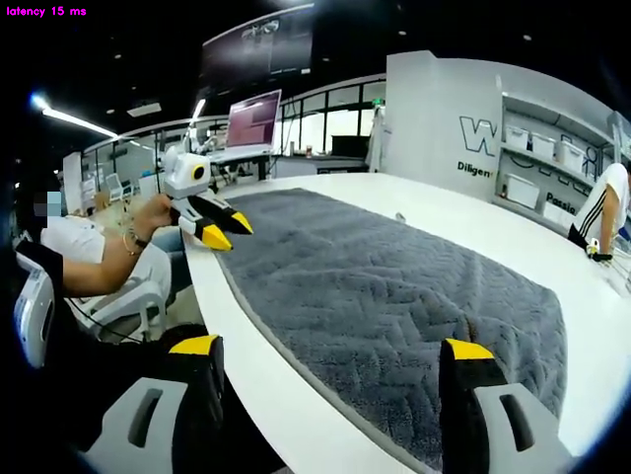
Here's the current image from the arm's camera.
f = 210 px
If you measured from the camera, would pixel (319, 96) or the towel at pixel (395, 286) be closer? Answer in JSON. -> {"value": "towel at pixel (395, 286)"}
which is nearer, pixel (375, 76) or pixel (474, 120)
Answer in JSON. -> {"value": "pixel (474, 120)"}
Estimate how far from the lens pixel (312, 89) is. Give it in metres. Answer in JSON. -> {"value_m": 4.07}
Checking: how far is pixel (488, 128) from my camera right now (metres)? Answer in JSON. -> {"value_m": 1.69}
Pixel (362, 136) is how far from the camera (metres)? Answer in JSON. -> {"value_m": 3.69}
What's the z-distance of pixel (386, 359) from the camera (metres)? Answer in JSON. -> {"value_m": 0.13}
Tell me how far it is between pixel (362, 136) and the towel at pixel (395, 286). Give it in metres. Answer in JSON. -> {"value_m": 4.18}
